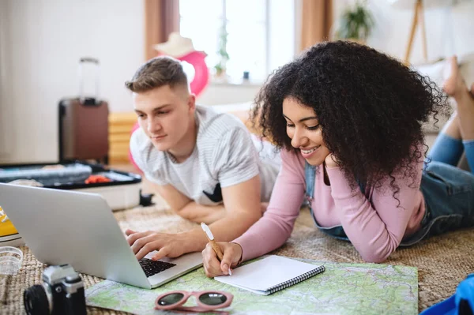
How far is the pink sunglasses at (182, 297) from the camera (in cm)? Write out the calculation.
Edge pixels: (154, 302), (232, 301)
Actual size ≈ 13.2 cm
Size in the image = √((232 − 154)² + (302 − 301)²) = 78 px
Focal length ≈ 440 px
Distance = focal length × actual size ÷ size in the image = 440 × 13.2 ÷ 78 = 74.5 cm
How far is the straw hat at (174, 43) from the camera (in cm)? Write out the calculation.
Edge pixels: (158, 53), (189, 38)
Actual size ≈ 21.9 cm
Size in the image = √((189 − 158)² + (53 − 38)²) = 34 px
Distance = focal length × actual size ÷ size in the image = 440 × 21.9 ÷ 34 = 283.4 cm
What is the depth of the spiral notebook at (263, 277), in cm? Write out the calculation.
Edge pixels: (214, 279), (324, 268)
Actual size ≈ 23.0 cm
Size in the image = √((324 − 214)² + (279 − 268)²) = 111 px
Distance = focal length × actual size ÷ size in the image = 440 × 23.0 ÷ 111 = 91.2 cm
